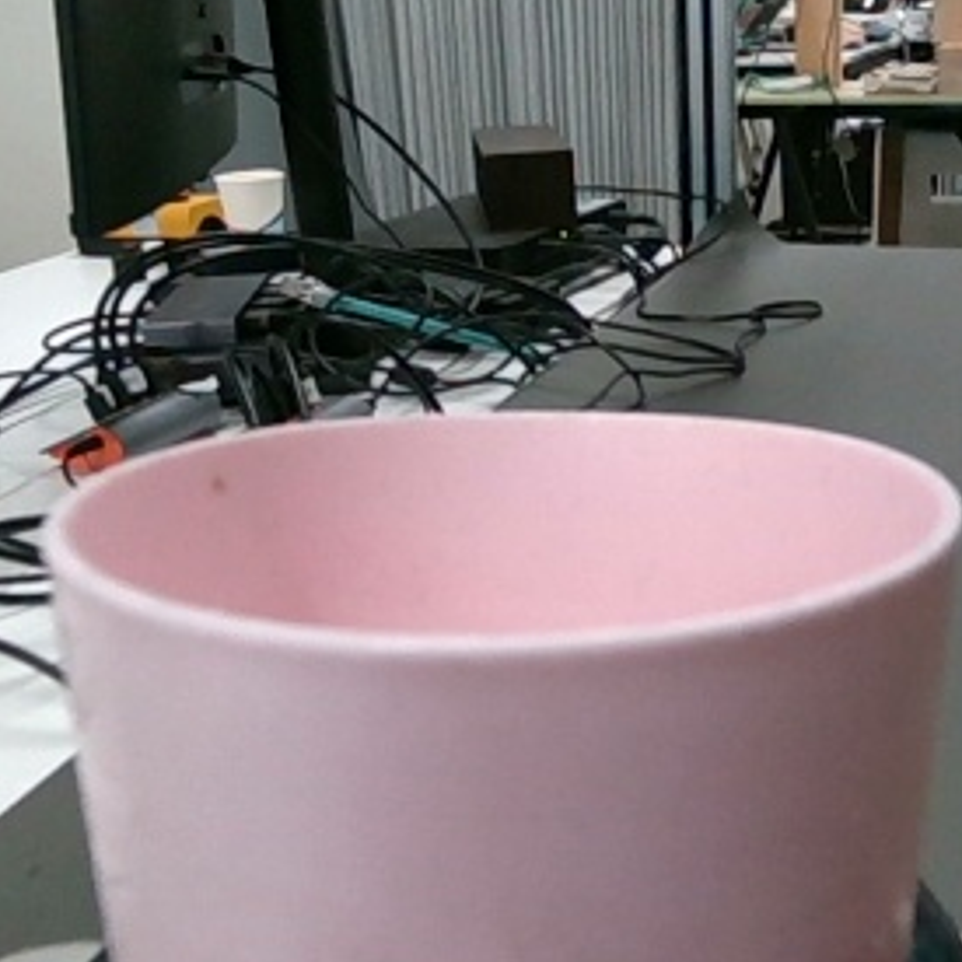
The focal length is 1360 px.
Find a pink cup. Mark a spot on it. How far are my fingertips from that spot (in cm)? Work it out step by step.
Where the fingertips would meet: pixel (563, 912), depth: about 16.4 cm
Pink cup: pixel (508, 732), depth: about 7.5 cm
Forward = object depth - fingertip depth = 7.5 - 16.4 = -8.9 cm
Right of the fingertips: about 0.3 cm
Down from the fingertips: about -4.4 cm
Distance = sqrt(forward^2 + right^2 + down^2) = sqrt((-8.9)^2 + 0.3^2 + (-4.4)^2) = 9.9 cm
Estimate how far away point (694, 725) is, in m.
0.078
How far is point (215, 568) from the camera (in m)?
0.120
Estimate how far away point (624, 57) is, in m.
2.507
